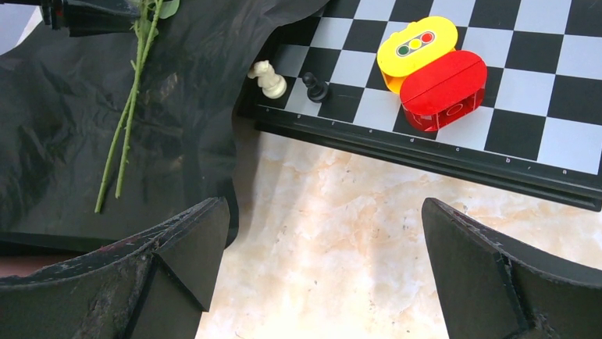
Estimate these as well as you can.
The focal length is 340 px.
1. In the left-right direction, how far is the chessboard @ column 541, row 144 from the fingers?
6.1 in right
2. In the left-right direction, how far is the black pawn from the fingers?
0.3 in left
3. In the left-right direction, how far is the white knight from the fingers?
2.0 in left
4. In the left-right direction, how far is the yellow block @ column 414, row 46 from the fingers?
2.7 in right
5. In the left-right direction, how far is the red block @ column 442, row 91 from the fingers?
3.3 in right
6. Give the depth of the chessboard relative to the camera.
9.4 in
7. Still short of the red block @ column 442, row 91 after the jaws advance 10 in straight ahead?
No
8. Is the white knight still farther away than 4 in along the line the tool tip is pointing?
Yes
